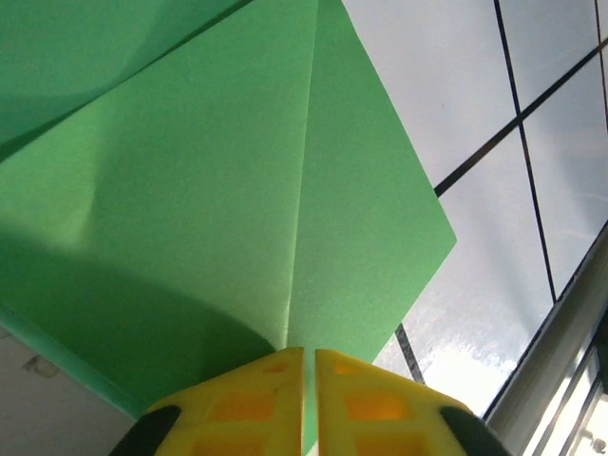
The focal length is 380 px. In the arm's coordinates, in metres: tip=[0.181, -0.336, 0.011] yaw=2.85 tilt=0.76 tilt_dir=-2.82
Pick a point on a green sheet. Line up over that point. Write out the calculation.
Green sheet: at (235, 208)
Where the gripper would land: (303, 364)
Offset right in the image ~ -0.019 m
Offset up in the image ~ 0.039 m
Image right, in the arm's axes = (cos(yaw), sin(yaw)) = (cos(2.85), sin(2.85)) = (-0.958, 0.287)
Image up, in the arm's axes = (-sin(yaw), cos(yaw)) = (-0.287, -0.958)
Move = offset right * image right + offset up * image up = -0.019 * (-0.958, 0.287) + 0.039 * (-0.287, -0.958) = (0.007, -0.043) m
Goal = tip + move = (0.181, -0.336) + (0.007, -0.043) = (0.188, -0.379) m
Distance to move = sqrt(0.007**2 + (-0.043)**2) = 0.044 m
Already lined up (within 0.02 m)? 0.044 >= 0.02, so no
